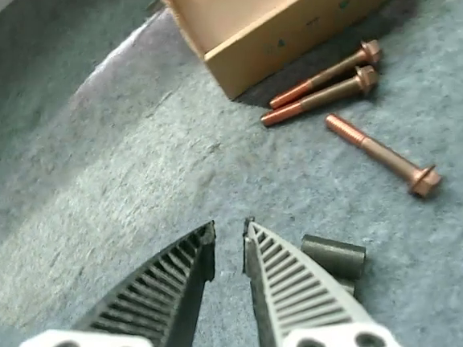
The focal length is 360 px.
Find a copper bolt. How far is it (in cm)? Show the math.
Location: (364, 80)
Edges: (275, 124), (376, 73)
Apparent size = √((376 − 275)² + (124 − 73)²) = 113 px
Real size ≈ 6.9 cm
Depth = focal length × real size / apparent size = 360 × 6.9 / 113 = 22.0 cm
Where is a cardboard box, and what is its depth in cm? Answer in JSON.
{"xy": [251, 46], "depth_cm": 22.1}
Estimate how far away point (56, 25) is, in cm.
35.0
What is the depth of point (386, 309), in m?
0.194
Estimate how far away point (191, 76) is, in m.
0.280
